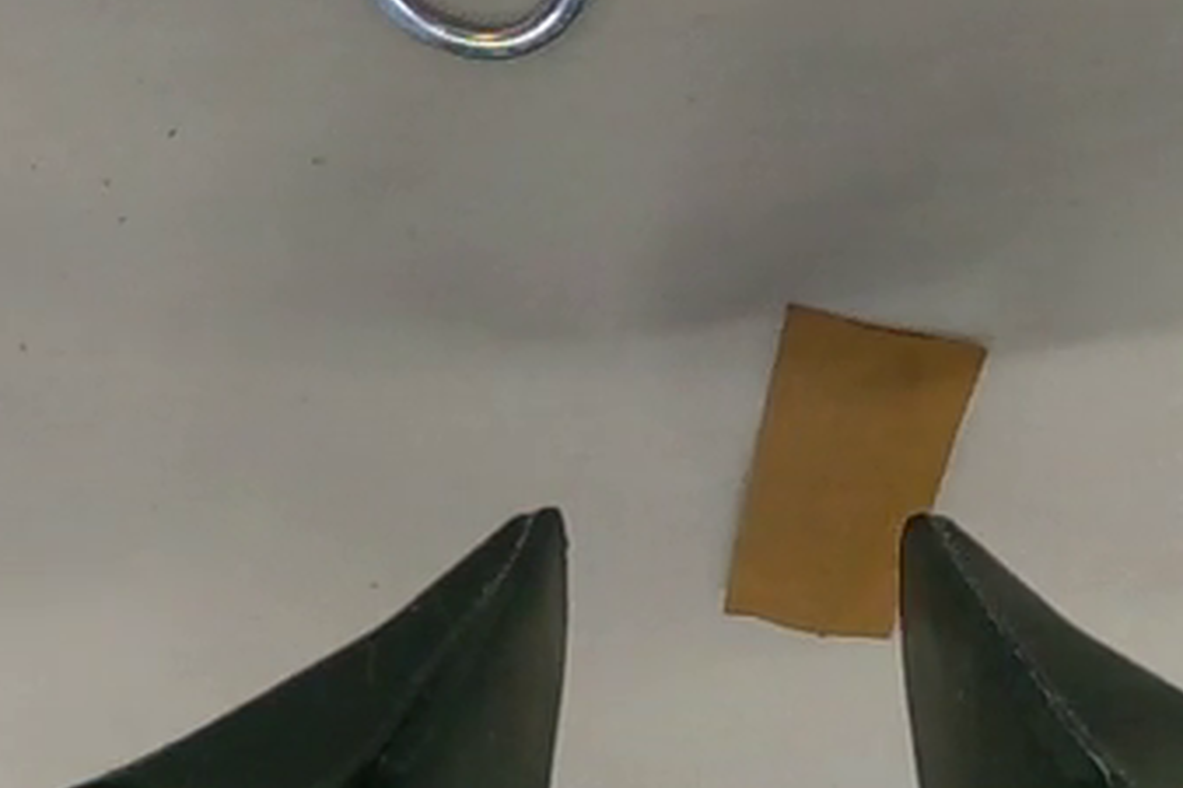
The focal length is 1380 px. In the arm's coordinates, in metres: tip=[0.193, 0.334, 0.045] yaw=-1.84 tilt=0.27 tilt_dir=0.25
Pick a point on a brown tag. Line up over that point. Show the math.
Brown tag: at (852, 471)
Spot straight below the gripper: (770, 373)
Gap right in the image ≈ 0.011 m
Gap up in the image ≈ -0.016 m
Image right, in the arm's axes = (cos(yaw), sin(yaw)) = (cos(-1.84), sin(-1.84)) = (-0.266, -0.964)
Image up, in the arm's axes = (-sin(yaw), cos(yaw)) = (0.964, -0.266)
Move = gap right × image right + gap up × image up = 0.011 × (-0.266, -0.964) + (-0.016) × (0.964, -0.266) = (-0.018, -0.006) m
Target = tip + move = (0.193, 0.334) + (-0.018, -0.006) = (0.175, 0.328) m
Length of the move = √((-0.018)² + (-0.006)²) = 0.019 m
Lined up before the move (within 0.02 m)? 0.019 < 0.02, so yes
